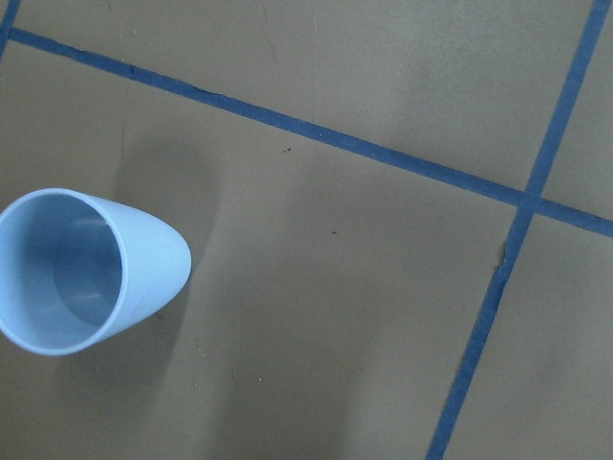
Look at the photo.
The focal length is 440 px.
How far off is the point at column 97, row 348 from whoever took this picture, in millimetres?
318

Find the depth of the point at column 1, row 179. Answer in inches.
13.1

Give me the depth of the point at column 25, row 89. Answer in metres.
0.332

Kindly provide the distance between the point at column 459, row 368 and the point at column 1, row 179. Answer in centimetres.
35.3

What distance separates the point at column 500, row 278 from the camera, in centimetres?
27.9

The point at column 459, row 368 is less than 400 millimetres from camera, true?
Yes

